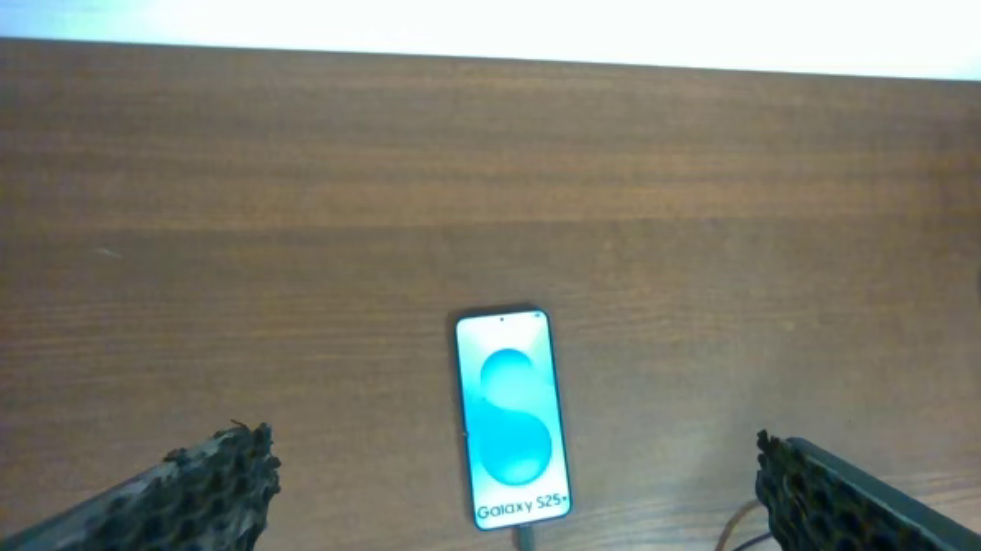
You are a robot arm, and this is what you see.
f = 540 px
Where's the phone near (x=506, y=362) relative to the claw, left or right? left
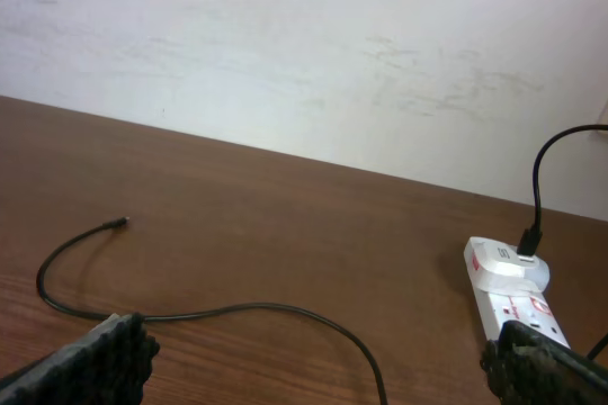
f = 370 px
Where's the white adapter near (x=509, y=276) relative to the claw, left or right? right
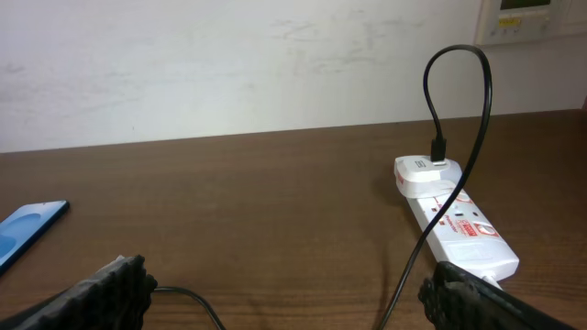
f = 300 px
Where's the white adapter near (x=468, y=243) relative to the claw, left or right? right
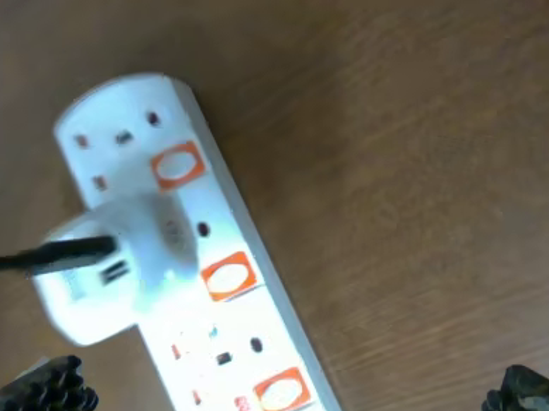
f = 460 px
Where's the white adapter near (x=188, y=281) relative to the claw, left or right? left
